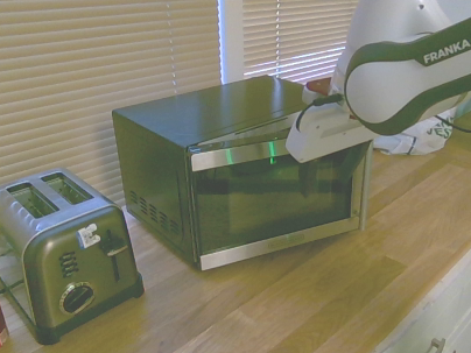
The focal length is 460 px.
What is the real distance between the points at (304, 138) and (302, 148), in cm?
1.7
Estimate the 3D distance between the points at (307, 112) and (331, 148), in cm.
8.8
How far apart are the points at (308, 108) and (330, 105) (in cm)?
3.6
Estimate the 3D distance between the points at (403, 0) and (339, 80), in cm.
13.2
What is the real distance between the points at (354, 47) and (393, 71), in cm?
13.6
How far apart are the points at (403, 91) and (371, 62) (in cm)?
4.6
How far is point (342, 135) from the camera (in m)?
0.66
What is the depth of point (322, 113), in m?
0.62
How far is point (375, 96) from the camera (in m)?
0.47
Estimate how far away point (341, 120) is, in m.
0.64
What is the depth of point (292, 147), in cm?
64.3
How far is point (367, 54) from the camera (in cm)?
47.9
